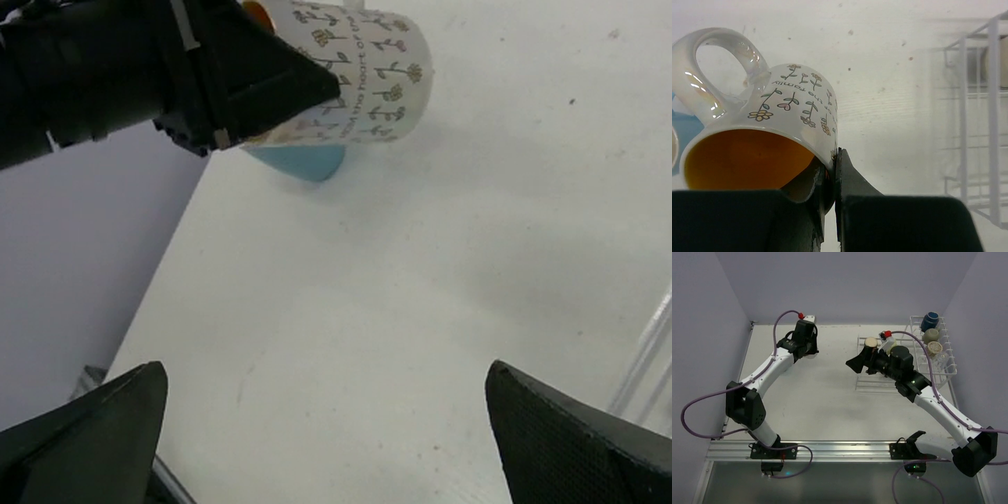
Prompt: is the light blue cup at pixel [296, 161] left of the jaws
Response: Yep.

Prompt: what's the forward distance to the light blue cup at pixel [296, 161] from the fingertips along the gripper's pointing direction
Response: 0.369 meters.

